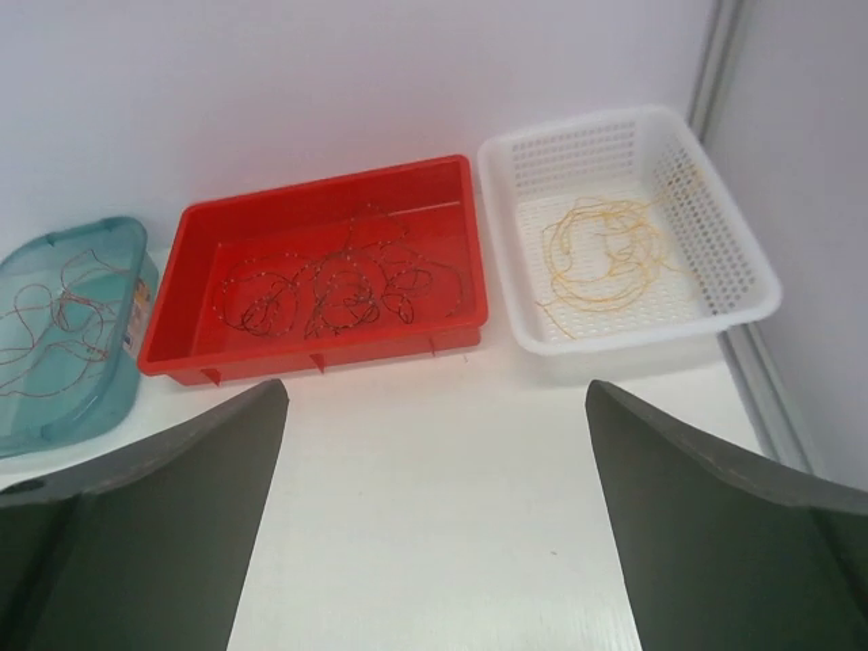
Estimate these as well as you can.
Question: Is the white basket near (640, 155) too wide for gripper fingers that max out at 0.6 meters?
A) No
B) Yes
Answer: A

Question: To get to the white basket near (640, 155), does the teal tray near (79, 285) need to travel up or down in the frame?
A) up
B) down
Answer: A

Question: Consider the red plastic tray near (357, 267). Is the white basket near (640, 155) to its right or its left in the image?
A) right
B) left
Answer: A

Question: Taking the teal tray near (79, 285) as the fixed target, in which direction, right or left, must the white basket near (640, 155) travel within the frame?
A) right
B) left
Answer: B

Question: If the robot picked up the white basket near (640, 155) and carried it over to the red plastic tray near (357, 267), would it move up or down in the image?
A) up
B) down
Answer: B

